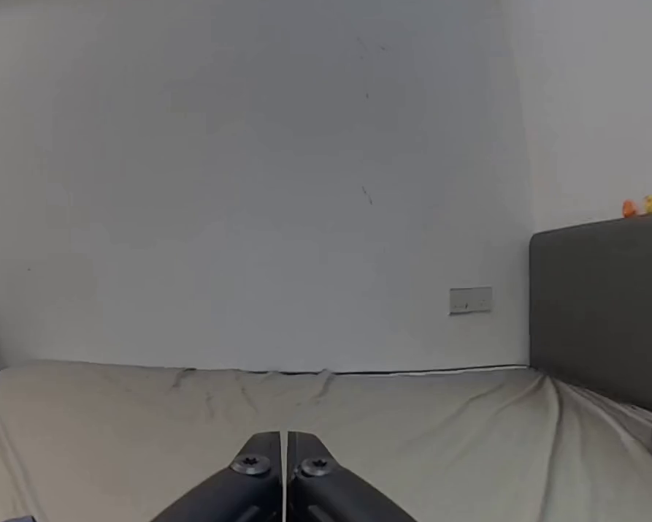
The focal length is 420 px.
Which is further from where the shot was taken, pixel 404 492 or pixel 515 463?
pixel 515 463

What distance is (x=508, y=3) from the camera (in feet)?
4.97

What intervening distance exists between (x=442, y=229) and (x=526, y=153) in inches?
19.90

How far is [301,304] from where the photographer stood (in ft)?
4.91

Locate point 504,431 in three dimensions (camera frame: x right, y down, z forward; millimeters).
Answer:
(430, 400, 881)

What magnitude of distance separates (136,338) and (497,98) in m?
1.74

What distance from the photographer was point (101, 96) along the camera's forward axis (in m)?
1.45

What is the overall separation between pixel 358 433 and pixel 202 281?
0.83 metres

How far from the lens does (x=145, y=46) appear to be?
4.803 feet

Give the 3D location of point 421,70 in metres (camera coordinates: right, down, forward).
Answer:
(0.399, -0.762, 1.546)

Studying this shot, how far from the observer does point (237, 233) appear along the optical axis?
58.48 inches

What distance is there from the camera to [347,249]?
4.959 feet

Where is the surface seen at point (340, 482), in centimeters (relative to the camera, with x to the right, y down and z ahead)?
(0.4, 4.8, 8.2)

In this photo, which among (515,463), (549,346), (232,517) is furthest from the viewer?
(549,346)

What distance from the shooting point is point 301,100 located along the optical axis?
1.51 m

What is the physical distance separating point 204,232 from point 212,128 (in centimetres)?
40.3

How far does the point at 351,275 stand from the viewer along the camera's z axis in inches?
59.46

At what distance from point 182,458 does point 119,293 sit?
89.9 cm

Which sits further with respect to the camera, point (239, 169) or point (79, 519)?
point (239, 169)

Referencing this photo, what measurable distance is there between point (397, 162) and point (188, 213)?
805mm

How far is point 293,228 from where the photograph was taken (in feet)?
4.92

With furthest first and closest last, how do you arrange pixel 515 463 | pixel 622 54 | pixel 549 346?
pixel 549 346
pixel 622 54
pixel 515 463

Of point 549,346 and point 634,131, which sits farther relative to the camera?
point 549,346
